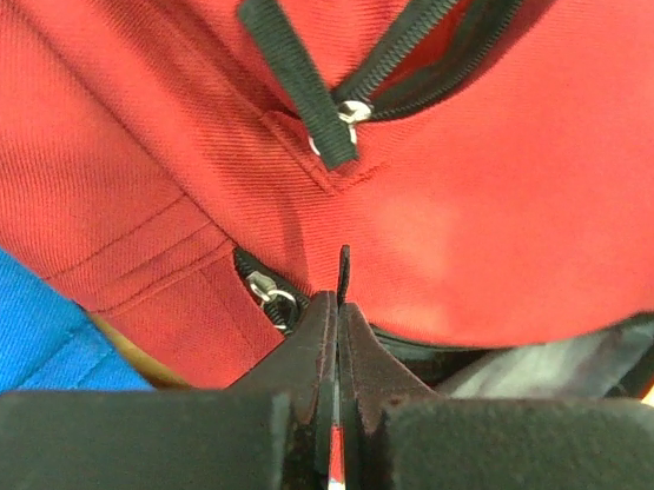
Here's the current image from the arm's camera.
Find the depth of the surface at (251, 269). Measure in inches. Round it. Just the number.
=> 7
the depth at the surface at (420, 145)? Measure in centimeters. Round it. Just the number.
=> 17
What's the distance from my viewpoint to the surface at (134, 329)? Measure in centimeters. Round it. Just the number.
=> 17
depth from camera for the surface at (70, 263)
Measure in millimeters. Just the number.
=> 164
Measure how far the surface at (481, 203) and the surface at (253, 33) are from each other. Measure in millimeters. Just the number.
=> 104
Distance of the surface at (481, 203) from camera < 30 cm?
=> yes
